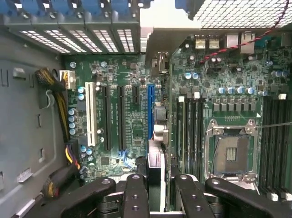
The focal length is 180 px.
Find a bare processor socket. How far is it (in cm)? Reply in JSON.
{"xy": [230, 154], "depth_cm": 25.9}
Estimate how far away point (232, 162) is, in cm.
25.8
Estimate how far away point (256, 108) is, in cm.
25.3
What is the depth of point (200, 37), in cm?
22.7
